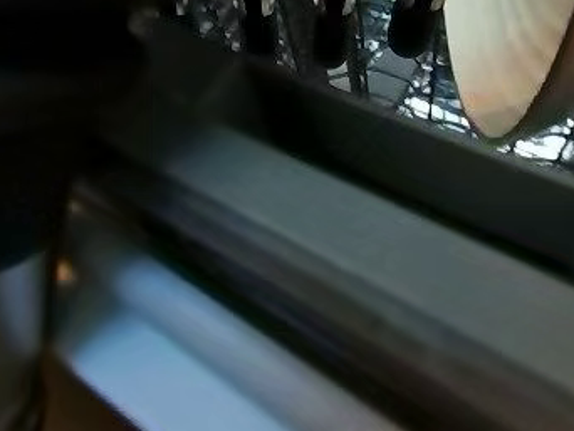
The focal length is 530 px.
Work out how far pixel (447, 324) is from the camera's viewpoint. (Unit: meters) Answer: 0.060
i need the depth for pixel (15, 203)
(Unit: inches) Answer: 2.4
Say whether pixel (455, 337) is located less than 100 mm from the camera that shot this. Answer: Yes.
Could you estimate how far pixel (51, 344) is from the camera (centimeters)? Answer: 8.7
